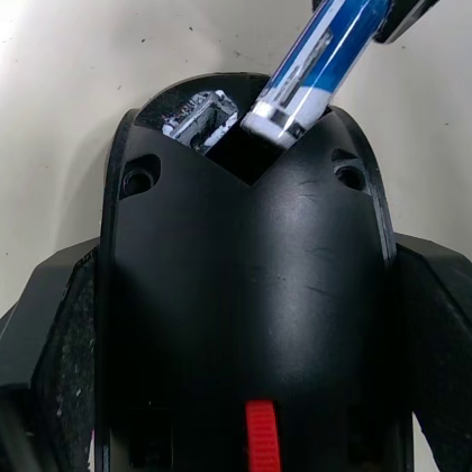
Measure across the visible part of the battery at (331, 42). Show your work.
Actual size ≈ 1.3 cm
Opposite edges: (307, 26), (356, 59)
Size in the image = √((356 - 307)² + (59 - 26)²) = 59 px
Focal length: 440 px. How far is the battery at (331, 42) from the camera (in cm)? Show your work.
Depth = focal length · actual size / size in the image = 440 · 1.3 / 59 = 9.7 cm
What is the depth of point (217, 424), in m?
0.07
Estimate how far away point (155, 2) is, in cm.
15.1
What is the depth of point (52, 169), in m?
0.13
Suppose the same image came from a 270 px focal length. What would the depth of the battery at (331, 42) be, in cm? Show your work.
Depth = focal length · actual size / size in the image = 270 · 1.3 / 59 = 5.9 cm
